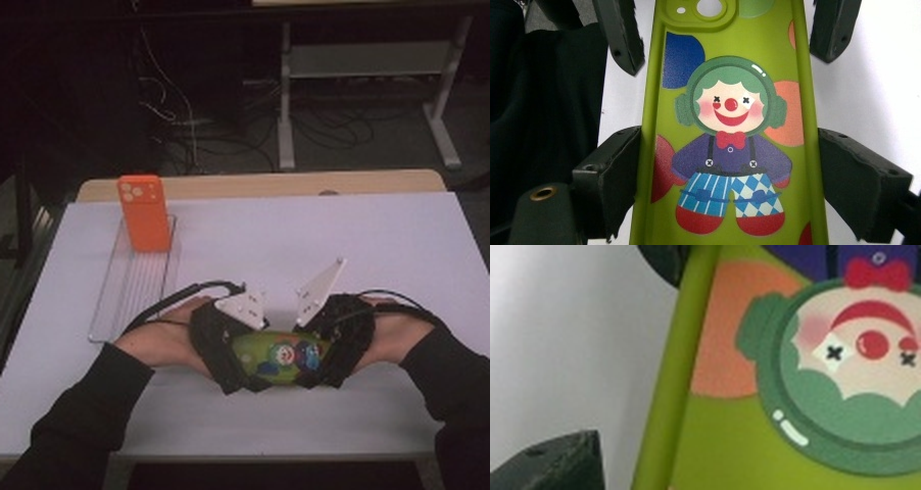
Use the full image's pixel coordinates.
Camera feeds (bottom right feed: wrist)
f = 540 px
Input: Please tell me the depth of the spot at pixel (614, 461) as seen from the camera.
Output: About 0.173 meters from the camera.
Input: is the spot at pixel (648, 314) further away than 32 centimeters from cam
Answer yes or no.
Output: no
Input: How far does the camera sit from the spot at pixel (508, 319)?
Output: 0.203 meters or so.
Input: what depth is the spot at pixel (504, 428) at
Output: Approximately 0.183 meters.
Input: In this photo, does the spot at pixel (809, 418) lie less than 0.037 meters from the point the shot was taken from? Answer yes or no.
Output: no
